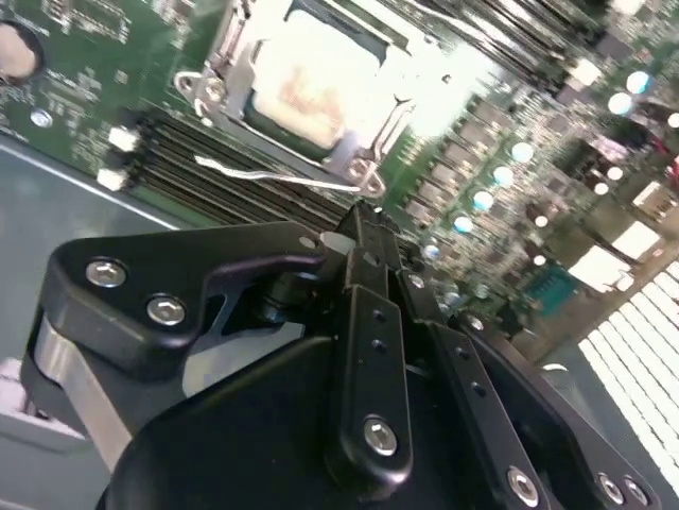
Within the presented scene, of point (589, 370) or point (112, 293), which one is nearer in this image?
point (112, 293)

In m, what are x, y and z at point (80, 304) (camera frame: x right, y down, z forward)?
(-0.040, 0.008, 0.064)

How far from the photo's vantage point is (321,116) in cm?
17.7

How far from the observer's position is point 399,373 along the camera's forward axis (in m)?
0.078

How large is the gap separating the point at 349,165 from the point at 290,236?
0.089 meters

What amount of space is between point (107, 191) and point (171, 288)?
6.02 inches

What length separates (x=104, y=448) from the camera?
0.065 metres

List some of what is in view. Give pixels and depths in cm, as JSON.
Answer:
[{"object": "shut cpu cover", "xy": [236, 65], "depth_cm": 16.8}]

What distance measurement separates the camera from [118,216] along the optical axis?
0.199 metres

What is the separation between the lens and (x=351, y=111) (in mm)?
176

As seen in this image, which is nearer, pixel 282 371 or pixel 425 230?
pixel 282 371

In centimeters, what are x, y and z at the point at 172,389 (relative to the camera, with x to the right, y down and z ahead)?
(-2.7, 2.2, 6.9)

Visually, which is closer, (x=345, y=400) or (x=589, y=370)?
(x=345, y=400)

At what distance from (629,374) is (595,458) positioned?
0.112 meters

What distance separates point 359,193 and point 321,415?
5.66 inches

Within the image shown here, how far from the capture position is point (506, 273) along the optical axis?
0.732ft

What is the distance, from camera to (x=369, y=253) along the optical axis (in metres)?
0.125

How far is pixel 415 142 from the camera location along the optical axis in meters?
0.188
